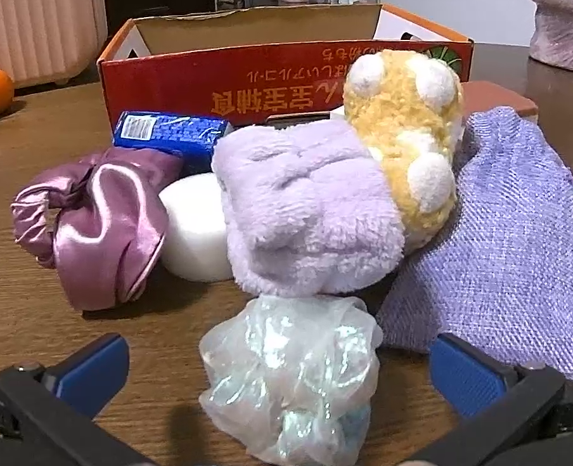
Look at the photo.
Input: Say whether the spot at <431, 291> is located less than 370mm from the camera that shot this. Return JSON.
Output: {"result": true}
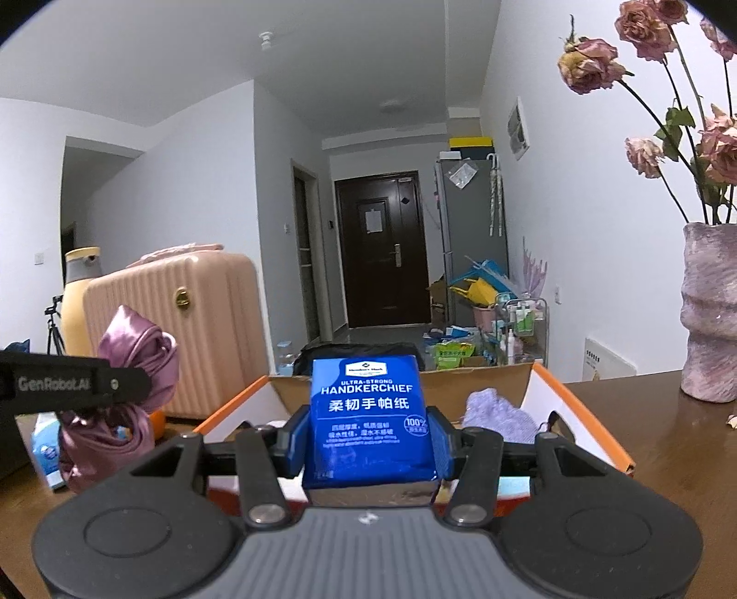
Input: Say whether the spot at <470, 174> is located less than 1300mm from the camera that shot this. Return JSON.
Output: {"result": false}
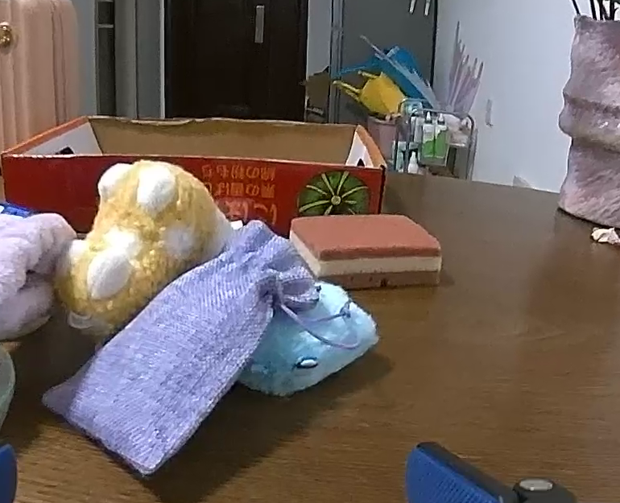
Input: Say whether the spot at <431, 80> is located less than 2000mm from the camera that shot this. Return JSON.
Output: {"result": false}
